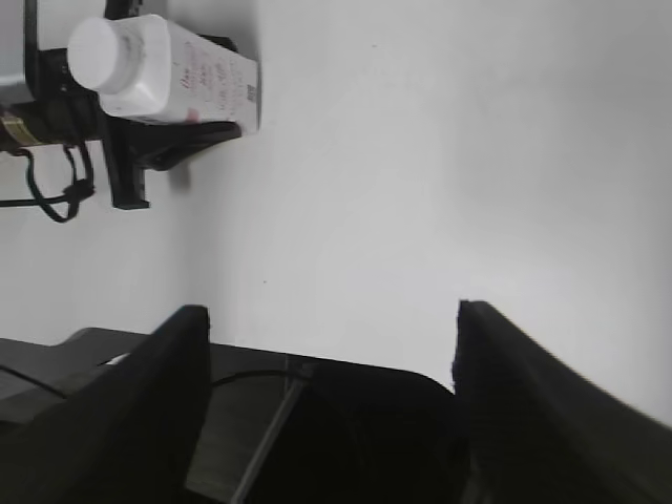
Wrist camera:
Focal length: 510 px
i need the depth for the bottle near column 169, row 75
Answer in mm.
304 mm

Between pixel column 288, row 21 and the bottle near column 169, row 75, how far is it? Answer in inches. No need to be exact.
4 in

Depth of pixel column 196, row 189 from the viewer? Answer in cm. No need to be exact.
42 cm

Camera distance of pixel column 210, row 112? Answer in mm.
344 mm

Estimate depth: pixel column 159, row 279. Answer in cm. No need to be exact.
44 cm

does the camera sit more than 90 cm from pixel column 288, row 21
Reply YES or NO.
NO

